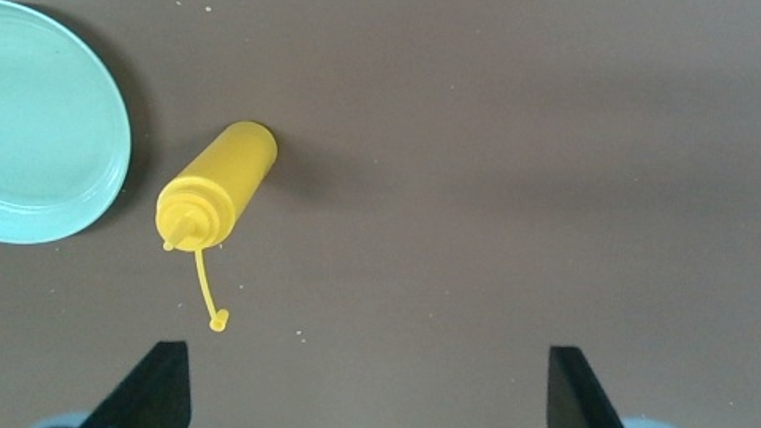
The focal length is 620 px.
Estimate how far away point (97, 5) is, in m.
0.468
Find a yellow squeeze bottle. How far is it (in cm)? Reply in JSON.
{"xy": [200, 205], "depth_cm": 36.3}
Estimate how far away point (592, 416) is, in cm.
11.5
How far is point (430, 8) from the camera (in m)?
0.470
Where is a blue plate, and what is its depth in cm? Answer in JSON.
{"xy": [18, 145], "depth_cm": 49.6}
